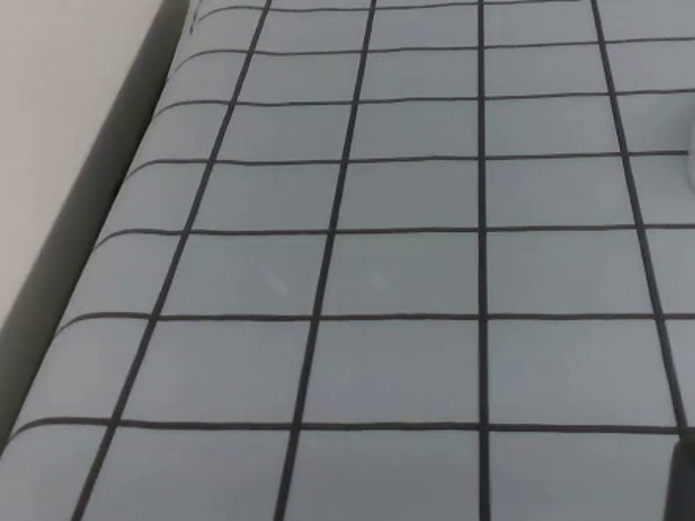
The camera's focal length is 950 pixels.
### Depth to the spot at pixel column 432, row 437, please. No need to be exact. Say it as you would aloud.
Ten inches.

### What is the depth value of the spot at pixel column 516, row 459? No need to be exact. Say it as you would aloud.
Ten inches.

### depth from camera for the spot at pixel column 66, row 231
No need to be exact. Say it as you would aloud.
Seventeen inches.

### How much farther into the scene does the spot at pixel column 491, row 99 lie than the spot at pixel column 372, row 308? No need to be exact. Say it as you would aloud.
Four inches.

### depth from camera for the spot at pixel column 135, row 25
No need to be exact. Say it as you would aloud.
Twenty-four inches.

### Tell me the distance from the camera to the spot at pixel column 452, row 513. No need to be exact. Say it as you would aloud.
Nine inches.

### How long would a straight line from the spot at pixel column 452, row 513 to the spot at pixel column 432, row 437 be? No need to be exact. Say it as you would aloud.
One inch.

